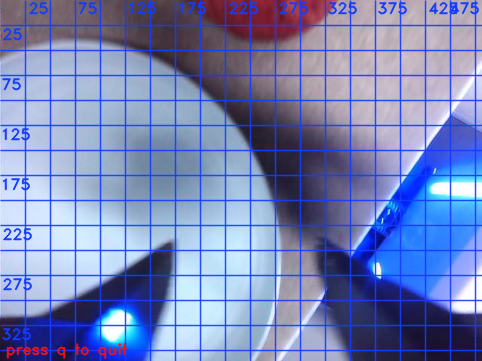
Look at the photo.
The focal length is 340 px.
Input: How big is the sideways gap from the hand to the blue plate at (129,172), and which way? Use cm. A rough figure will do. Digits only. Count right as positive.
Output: -6
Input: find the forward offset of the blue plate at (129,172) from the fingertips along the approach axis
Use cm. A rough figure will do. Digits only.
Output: 6
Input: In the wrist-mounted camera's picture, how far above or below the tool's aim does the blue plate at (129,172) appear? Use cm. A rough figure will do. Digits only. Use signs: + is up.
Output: 1
